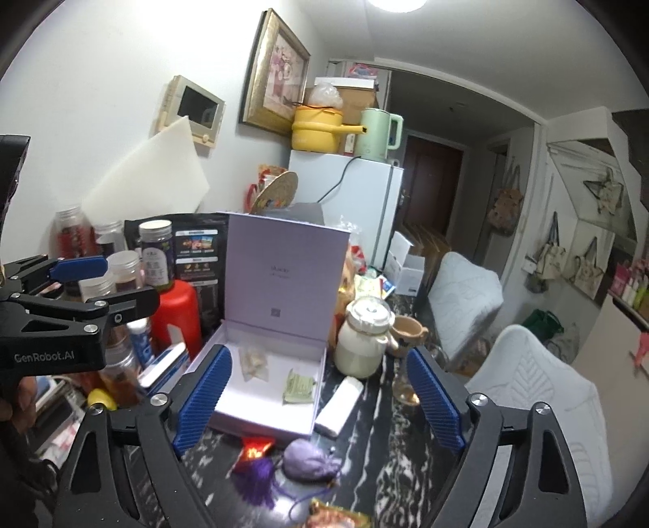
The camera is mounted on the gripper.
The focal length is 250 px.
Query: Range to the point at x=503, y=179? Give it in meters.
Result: Roughly 1.794 m.
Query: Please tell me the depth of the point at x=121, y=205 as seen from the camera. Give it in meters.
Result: The point at x=121, y=205 sits about 0.380 m away.
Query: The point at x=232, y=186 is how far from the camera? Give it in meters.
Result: Somewhere near 0.823 m.
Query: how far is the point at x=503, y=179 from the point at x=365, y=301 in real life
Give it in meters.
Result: Just about 2.368 m.
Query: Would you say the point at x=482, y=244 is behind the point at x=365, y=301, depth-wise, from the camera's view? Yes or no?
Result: Yes
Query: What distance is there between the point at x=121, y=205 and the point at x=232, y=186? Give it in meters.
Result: They're about 0.488 m apart.
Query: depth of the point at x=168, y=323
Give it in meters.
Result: Approximately 0.364 m.
